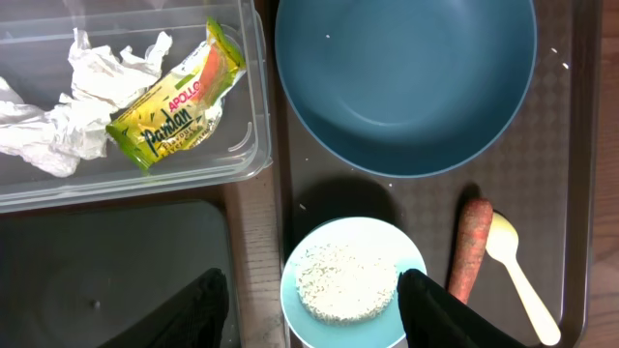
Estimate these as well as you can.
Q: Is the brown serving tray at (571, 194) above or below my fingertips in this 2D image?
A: Above
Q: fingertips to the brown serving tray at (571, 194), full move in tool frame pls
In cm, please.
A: Right by 25.8 centimetres, down by 8.2 centimetres, forward by 19.8 centimetres
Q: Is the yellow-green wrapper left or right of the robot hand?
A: Left
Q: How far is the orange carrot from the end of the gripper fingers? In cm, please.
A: 23.7 centimetres
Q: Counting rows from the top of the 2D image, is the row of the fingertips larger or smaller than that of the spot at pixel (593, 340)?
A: Smaller
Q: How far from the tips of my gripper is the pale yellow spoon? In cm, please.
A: 30.4 centimetres
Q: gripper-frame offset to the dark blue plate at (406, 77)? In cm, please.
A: Right by 8.6 centimetres, up by 2.6 centimetres, forward by 22.1 centimetres
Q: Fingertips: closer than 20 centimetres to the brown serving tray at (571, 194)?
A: No
